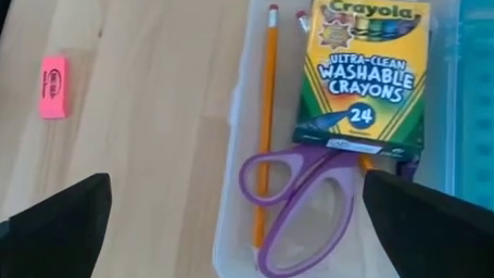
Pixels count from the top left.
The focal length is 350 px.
Centring the yellow-green crayon box at pixel <362, 68> horizontally in the photo means moving it to the left.
Sliding the yellow-green crayon box at pixel <362, 68> over to the orange pencil at pixel <267, 118> would move it in the image in this vertical direction: down.
Carrying the yellow-green crayon box at pixel <362, 68> to the orange pencil at pixel <267, 118> means a horizontal move to the left in the frame.
Best lateral move for the gripper to clear the purple-handled scissors at pixel <300, 206>: left.
